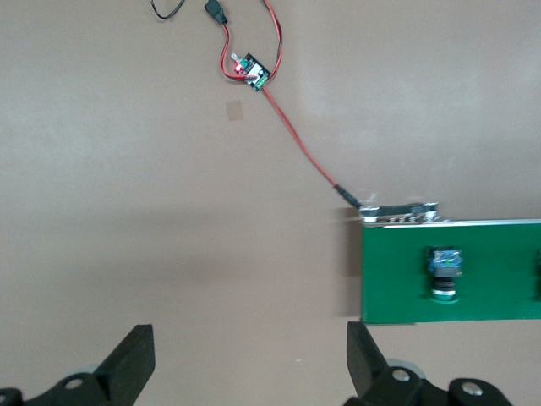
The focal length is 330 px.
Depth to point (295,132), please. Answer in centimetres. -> 51.7 centimetres.
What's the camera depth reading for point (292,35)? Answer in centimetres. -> 49.5 centimetres.
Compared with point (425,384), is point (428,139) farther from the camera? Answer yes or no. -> Yes.
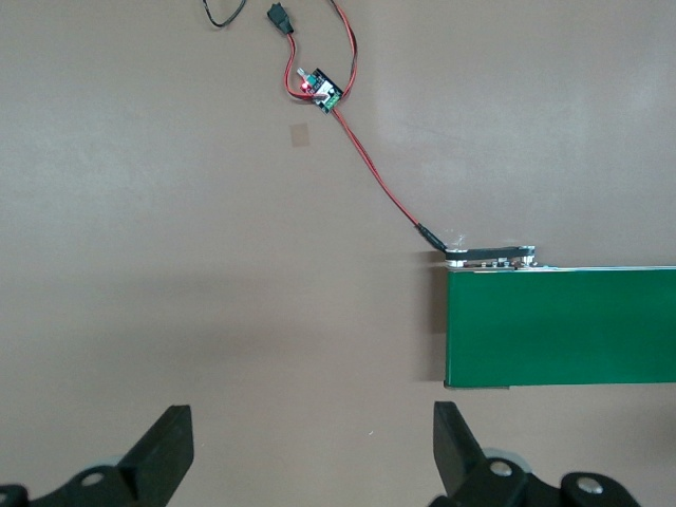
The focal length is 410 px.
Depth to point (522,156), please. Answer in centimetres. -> 54.8 centimetres.
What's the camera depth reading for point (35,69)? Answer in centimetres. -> 53.6 centimetres.
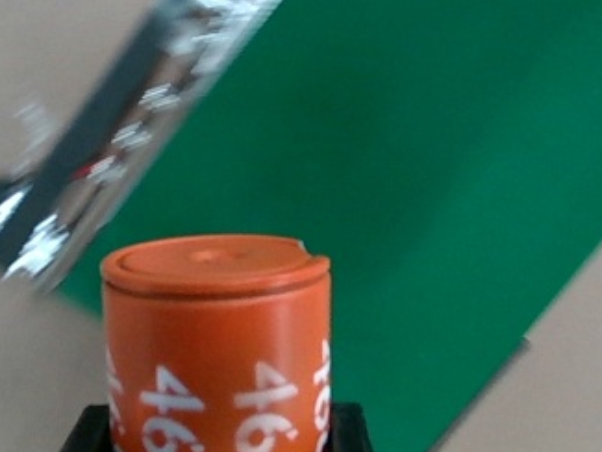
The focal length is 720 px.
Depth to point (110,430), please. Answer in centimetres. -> 14.4 centimetres.
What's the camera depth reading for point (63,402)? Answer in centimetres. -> 31.6 centimetres.
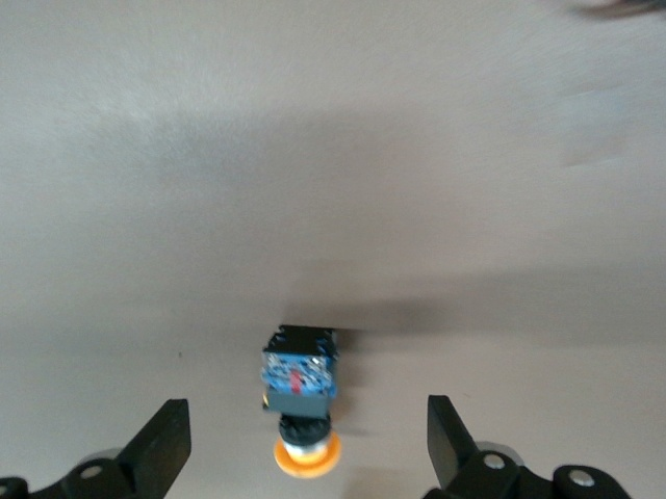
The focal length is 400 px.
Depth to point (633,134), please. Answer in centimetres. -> 16.3 centimetres.
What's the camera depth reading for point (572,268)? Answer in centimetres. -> 18.7 centimetres.
